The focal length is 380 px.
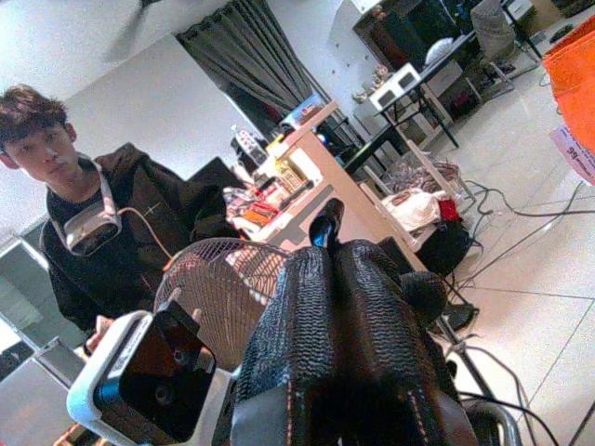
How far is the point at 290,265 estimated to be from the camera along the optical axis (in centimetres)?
8.7

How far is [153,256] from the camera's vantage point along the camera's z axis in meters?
0.925

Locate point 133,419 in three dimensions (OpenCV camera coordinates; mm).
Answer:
(-60, 74, 138)

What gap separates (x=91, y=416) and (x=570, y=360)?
1.233m

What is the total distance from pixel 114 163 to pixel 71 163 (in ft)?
0.310

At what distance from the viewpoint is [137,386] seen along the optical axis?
0.139 m

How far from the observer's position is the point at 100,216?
0.872 meters

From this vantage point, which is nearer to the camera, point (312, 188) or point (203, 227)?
point (203, 227)

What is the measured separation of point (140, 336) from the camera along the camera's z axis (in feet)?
0.510

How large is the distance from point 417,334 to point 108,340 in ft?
0.470

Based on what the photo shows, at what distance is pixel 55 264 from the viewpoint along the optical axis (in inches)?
36.54

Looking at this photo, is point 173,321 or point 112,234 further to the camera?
point 112,234

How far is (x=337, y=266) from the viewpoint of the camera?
0.089 metres

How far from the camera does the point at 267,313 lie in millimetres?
72

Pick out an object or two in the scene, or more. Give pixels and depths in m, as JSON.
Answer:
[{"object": "person", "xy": [103, 242], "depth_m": 0.907}]

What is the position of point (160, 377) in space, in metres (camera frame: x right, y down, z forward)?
(-0.053, 0.062, 0.146)

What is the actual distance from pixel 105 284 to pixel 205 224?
0.943ft

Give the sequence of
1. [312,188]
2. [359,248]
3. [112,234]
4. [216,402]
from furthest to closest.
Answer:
[312,188] → [112,234] → [216,402] → [359,248]
